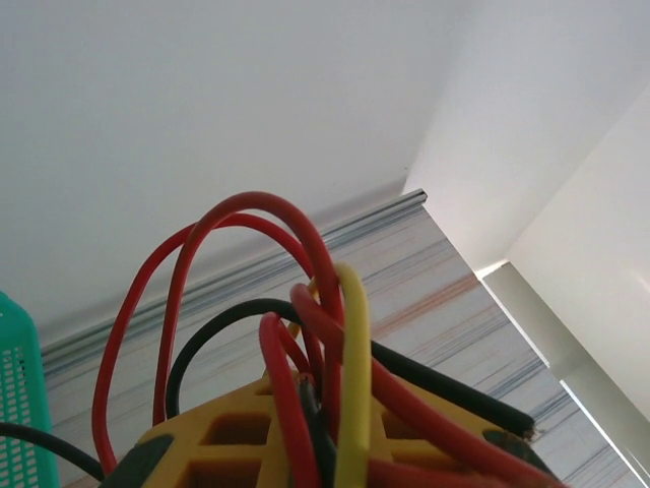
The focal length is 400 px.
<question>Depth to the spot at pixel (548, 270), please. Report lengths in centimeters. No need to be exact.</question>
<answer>Approx. 206 centimeters.</answer>
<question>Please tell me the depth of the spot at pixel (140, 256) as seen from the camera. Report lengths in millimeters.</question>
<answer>Approx. 770 millimeters.</answer>
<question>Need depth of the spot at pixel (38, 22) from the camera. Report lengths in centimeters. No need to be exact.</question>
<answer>Approx. 41 centimeters.</answer>
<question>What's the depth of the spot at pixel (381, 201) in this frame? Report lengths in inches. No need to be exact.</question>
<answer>Approx. 43 inches.</answer>
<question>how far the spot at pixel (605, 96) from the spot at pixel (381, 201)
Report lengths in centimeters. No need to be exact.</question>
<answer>Approx. 81 centimeters.</answer>
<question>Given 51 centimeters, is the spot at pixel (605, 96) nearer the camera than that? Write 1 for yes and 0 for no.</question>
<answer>0</answer>
